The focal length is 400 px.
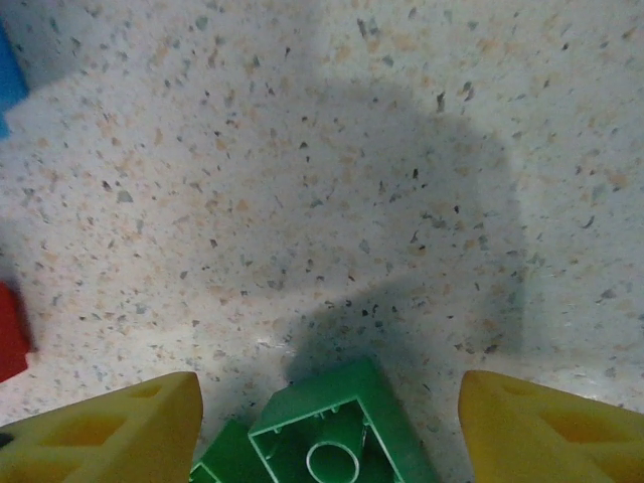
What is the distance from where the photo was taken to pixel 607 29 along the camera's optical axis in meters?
0.09

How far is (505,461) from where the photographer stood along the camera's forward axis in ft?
0.23

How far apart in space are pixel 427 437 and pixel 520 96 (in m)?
0.09

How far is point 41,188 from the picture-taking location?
12.6 cm

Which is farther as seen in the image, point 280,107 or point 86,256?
point 86,256

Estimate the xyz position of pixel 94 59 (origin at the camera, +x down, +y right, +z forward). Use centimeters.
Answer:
(-5.4, -6.7, 11.4)

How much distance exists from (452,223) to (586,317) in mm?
40

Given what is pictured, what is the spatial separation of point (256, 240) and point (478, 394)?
68 millimetres

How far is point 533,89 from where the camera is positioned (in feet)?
0.30

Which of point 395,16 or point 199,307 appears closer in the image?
point 395,16

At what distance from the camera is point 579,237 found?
0.09m

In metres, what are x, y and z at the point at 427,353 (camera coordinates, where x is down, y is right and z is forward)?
(0.029, 0.028, 0.107)

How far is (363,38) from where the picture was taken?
9.7cm

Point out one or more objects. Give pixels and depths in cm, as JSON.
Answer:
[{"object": "upturned green brick", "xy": [337, 428], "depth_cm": 9.6}]

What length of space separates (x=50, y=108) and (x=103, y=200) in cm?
3.2

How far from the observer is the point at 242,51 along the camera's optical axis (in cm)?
10.4

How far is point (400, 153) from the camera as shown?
0.10 m
